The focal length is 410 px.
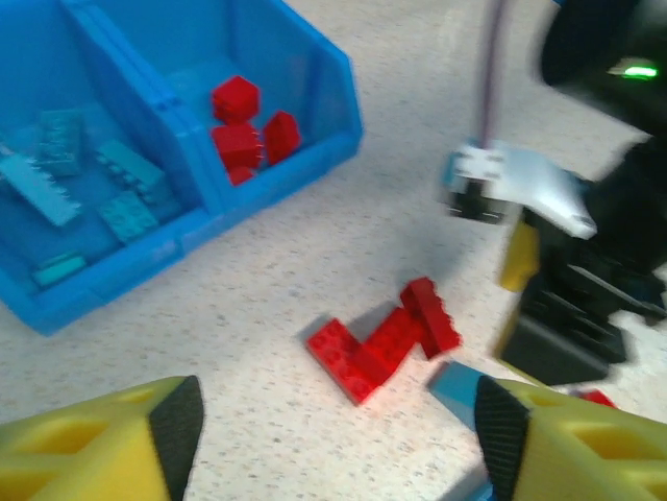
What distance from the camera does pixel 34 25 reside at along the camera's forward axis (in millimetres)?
336

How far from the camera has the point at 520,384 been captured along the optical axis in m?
0.09

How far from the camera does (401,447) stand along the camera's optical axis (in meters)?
0.31

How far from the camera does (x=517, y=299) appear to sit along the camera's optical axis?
8.68 inches

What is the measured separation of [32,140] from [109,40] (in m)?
0.14

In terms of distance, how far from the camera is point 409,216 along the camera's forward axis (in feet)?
1.35

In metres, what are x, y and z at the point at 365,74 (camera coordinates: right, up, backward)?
(0.040, 0.220, -0.508)

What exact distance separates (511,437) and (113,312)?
0.33 meters

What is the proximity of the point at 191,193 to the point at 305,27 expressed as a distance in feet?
0.58

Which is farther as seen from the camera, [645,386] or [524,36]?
[524,36]

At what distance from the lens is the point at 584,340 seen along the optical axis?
205mm

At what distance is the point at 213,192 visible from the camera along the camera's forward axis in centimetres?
30.7

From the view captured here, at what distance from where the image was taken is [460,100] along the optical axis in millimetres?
510

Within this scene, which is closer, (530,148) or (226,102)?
(226,102)

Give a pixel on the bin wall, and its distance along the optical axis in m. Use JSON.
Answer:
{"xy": [291, 166], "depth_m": 0.351}

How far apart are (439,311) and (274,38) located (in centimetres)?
30.1

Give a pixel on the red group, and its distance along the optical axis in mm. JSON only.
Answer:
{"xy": [386, 340], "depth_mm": 304}

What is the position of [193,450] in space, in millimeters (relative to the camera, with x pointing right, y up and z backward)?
(-32, -45, -91)

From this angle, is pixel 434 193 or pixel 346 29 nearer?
pixel 434 193
